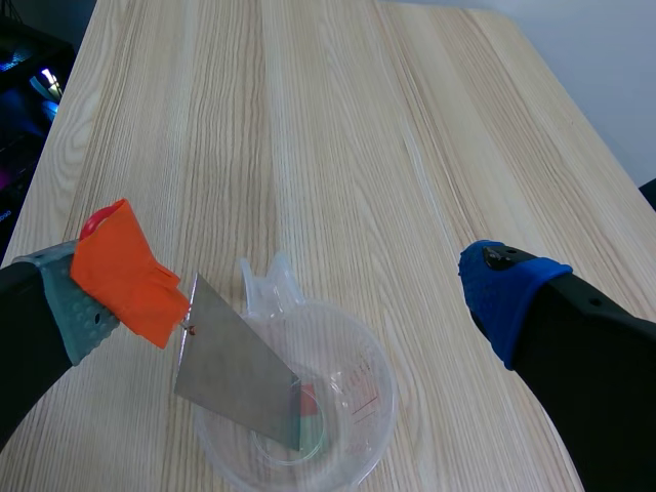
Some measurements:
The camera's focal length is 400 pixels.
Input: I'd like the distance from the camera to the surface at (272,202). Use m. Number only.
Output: 0.352
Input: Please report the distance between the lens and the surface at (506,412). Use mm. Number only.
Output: 274
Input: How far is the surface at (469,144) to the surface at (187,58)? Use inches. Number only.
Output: 13.0
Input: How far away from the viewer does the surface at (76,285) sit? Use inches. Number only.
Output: 3.5
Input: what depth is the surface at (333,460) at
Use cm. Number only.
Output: 24.4
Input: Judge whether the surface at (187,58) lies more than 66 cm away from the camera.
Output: No.
